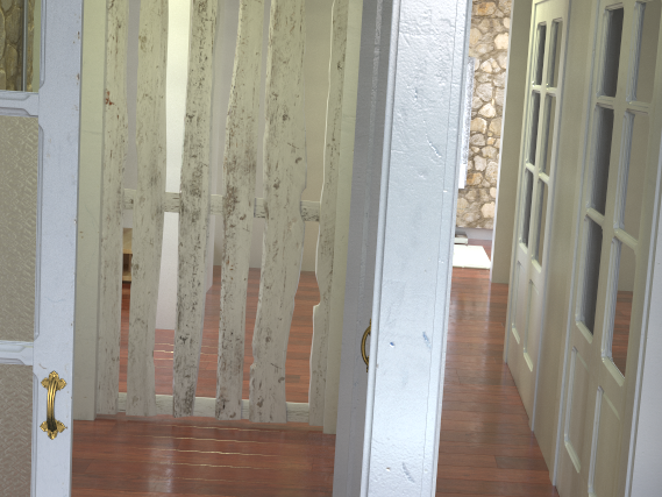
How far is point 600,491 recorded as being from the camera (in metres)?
3.52

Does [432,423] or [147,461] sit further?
[147,461]

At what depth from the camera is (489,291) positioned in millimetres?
7922

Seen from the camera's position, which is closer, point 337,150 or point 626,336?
point 337,150

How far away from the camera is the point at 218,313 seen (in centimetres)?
684

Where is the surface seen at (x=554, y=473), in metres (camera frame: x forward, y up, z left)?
(4.29, -0.94, -0.93)

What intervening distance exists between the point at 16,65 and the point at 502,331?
5329mm

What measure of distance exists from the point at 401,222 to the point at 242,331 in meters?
3.10

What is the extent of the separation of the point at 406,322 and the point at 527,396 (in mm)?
3561

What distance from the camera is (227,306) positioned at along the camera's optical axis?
476 centimetres

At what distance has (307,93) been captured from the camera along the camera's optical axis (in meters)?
8.06

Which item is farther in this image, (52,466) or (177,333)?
(177,333)

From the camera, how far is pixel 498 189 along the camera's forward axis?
814 centimetres

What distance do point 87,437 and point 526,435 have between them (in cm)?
199

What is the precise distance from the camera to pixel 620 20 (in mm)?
3974

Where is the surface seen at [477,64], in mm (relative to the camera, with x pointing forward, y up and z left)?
(9933, 1798, -1431)

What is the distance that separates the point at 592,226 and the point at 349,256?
1.53 metres

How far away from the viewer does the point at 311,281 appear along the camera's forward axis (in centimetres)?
796

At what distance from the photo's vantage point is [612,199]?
3.53 meters

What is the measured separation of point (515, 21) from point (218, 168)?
2.61 metres

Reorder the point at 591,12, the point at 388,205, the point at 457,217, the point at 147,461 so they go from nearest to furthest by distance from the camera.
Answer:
the point at 388,205
the point at 591,12
the point at 147,461
the point at 457,217

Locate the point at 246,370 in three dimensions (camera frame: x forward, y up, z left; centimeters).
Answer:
(567, -66, 45)

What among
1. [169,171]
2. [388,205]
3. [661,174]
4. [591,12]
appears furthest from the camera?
[169,171]
